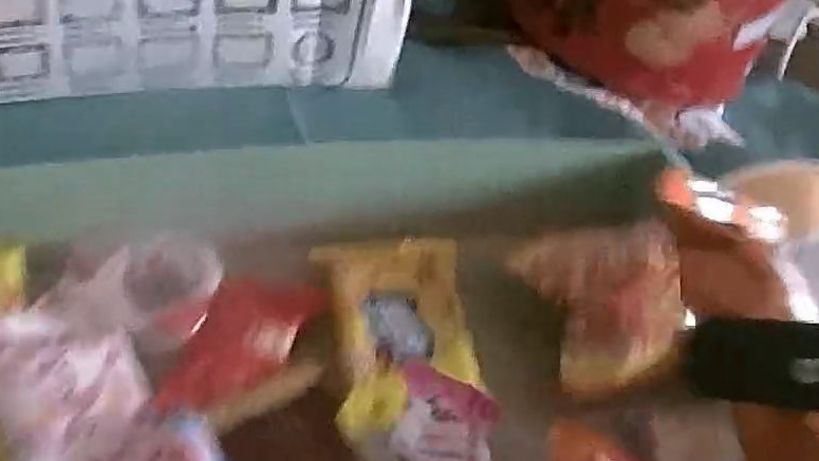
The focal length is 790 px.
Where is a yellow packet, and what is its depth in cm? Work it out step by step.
Location: (398, 307)
Edge pixels: (339, 342), (464, 320)
Size in pixels = sqrt((464 - 339)^2 + (342 - 320)^2) = 127 px
Actual size ≈ 5.1 cm
Depth = focal length * actual size / size in pixels = 790 * 5.1 / 127 = 31.7 cm
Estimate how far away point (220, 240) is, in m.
0.329
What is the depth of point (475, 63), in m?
0.492
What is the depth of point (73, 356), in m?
0.256
